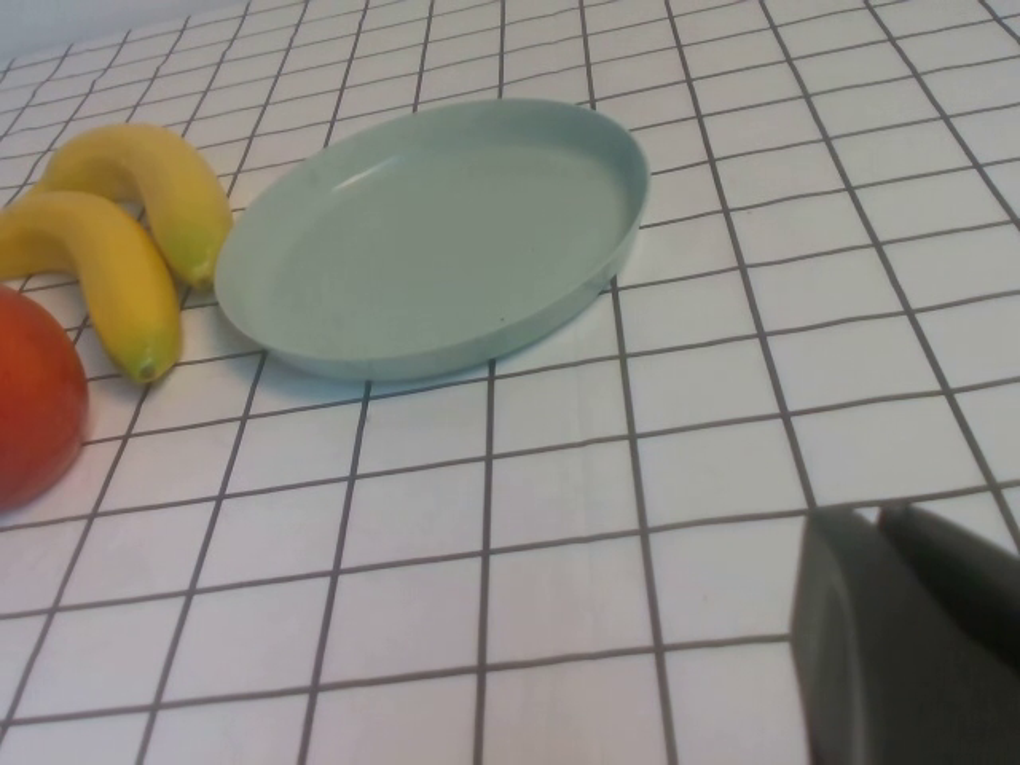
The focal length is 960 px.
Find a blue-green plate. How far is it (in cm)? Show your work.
Location: (434, 243)
Opposite edges: (224, 312), (646, 172)
Span in pixels = sqrt((646 - 224)**2 + (312 - 172)**2) = 445 px
Real span ~ 18.9 cm
Depth = focal length * real span / span in pixels = 960 * 18.9 / 445 = 40.8 cm
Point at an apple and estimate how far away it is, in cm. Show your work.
Location: (43, 391)
Opposite edges: (43, 309), (43, 491)
Span in pixels = 491 - 309 = 182 px
Real span ~ 7.1 cm
Depth = focal length * real span / span in pixels = 960 * 7.1 / 182 = 37.5 cm
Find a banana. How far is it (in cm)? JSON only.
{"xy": [72, 231], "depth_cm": 42.8}
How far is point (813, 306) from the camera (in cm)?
35.9
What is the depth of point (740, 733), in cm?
23.9
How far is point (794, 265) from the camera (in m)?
0.381
